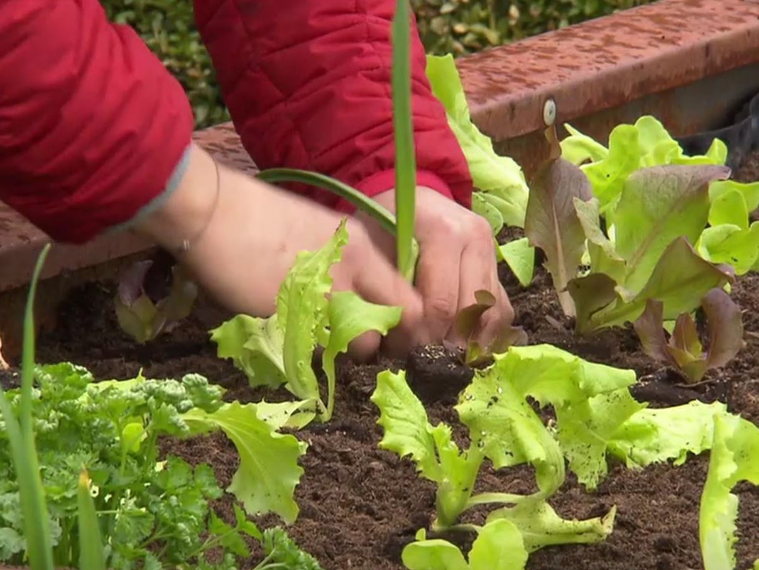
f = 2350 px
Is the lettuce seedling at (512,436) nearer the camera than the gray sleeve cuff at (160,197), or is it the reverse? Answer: the lettuce seedling
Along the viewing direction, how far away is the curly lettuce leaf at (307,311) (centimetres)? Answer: approx. 140.4 centimetres
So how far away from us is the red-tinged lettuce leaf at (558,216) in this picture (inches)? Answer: approx. 61.3 inches
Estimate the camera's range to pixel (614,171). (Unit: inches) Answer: approx. 66.2 inches
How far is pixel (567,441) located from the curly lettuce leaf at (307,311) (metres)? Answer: approx. 0.191 metres
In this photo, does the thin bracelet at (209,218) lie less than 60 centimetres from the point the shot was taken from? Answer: no
